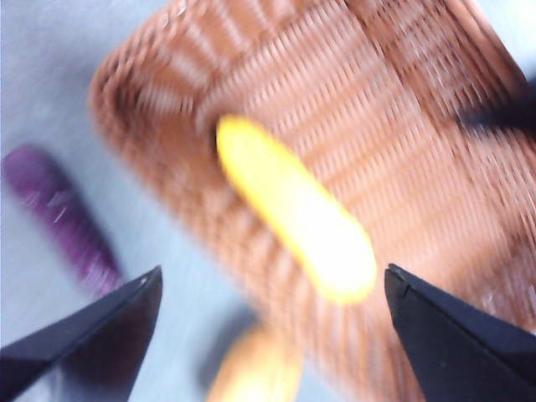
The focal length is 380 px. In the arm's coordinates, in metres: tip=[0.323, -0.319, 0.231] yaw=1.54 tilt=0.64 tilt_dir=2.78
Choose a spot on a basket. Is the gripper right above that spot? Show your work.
Basket: pixel (410, 83)
Where the gripper would land: (218, 289)
Gap right in the image ≈ 0.128 m
Gap up in the image ≈ 0.148 m
Image right, in the arm's axes = (cos(yaw), sin(yaw)) = (cos(1.54), sin(1.54)) = (0.031, 1.000)
Image up, in the arm's axes = (-sin(yaw), cos(yaw)) = (-1.000, 0.031)
Move = gap right × image right + gap up × image up = 0.128 × (0.031, 1.000) + 0.148 × (-1.000, 0.031) = (-0.144, 0.133) m
New position = tip + move = (0.323, -0.319) + (-0.144, 0.133) = (0.179, -0.186) m
Distance to move = √((-0.144)² + 0.133²) = 0.196 m
Lined up (within 0.02 m)? 0.196 ≥ 0.02, so no
